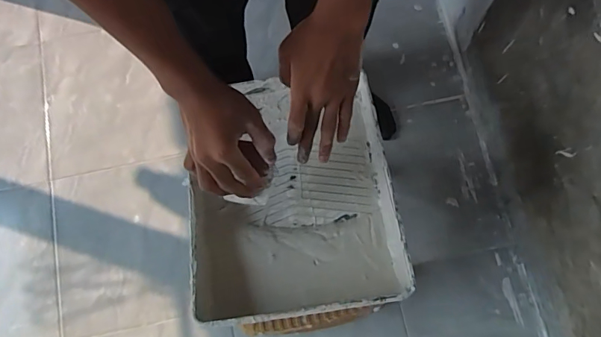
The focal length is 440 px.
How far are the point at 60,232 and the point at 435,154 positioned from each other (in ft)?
3.094

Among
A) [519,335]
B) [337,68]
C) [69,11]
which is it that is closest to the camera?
[337,68]

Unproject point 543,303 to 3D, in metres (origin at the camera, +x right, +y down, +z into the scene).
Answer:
(0.546, 0.305, 0.956)

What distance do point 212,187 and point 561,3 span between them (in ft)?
2.075

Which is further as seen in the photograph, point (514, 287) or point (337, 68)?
point (514, 287)

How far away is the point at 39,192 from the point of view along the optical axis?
3.614ft

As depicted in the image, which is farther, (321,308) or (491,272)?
(491,272)

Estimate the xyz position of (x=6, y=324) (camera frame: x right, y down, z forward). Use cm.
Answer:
(-67.2, 35.8, 103.3)

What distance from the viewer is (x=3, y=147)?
3.758 ft

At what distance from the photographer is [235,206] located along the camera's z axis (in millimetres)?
631

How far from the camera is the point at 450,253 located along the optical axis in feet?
3.433

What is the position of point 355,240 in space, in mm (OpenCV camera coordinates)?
(77, 99, 598)

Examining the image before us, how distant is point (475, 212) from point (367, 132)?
0.552 metres

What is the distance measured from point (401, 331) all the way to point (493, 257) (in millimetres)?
283

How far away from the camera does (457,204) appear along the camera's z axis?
1.060 meters

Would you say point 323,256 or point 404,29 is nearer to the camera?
point 323,256

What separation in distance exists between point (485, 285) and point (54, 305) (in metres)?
1.013

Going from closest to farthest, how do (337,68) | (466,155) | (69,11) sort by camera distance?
(337,68), (466,155), (69,11)

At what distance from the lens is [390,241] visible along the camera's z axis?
1.928 ft

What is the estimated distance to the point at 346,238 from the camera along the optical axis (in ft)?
1.961

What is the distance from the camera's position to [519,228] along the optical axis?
1010mm

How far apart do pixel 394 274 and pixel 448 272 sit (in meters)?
0.528

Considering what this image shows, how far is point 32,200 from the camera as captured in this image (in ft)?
3.605
